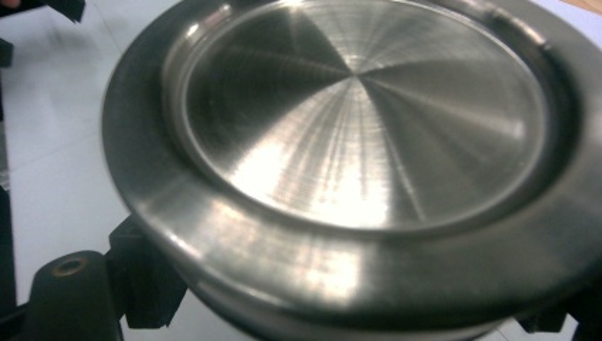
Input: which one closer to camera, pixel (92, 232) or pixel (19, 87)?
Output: pixel (92, 232)
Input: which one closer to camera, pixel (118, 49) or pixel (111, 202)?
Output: pixel (111, 202)
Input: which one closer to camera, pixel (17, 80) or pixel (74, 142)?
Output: pixel (74, 142)
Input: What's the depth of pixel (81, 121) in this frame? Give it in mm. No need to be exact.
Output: about 251 mm
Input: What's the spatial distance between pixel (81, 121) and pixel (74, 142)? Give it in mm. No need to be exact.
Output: about 24 mm
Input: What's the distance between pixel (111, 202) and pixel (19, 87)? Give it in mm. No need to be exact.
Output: about 181 mm
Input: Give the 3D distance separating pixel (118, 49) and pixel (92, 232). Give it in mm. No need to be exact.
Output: about 207 mm
